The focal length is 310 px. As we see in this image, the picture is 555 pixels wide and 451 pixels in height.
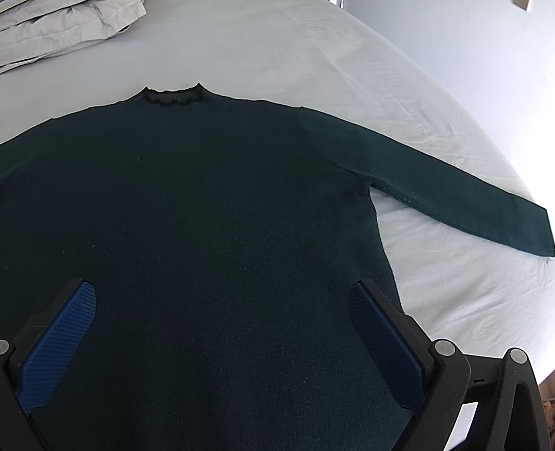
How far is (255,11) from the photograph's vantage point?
2.835 feet

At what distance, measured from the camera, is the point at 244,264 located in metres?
0.278

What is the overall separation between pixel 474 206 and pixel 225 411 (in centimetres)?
41.5

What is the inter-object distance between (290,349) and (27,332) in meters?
0.202

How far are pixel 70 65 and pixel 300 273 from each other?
0.663 m

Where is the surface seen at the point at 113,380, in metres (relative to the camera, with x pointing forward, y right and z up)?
(0.191, -0.118, -0.122)

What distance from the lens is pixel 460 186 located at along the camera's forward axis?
415 mm

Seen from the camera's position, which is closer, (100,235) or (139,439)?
(139,439)

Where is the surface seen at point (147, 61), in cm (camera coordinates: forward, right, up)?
(53.9, -26.1, 34.2)

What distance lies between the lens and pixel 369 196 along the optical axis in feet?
1.175

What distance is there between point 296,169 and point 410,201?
152 millimetres

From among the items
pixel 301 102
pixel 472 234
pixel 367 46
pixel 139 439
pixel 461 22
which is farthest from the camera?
pixel 461 22

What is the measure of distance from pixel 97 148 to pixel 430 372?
406 mm

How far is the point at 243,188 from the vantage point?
33.5 centimetres

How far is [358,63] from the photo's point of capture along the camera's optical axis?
0.660 meters

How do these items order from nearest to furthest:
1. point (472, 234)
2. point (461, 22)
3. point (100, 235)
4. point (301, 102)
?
point (100, 235) < point (472, 234) < point (301, 102) < point (461, 22)

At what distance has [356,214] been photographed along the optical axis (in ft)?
1.109

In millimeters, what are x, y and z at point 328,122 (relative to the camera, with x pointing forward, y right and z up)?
(443, 79, 152)

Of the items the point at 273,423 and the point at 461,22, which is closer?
the point at 273,423

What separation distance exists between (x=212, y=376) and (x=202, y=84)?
47.2cm

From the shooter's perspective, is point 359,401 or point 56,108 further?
point 56,108

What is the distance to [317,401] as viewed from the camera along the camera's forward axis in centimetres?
21.4

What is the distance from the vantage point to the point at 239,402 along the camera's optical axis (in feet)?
0.668
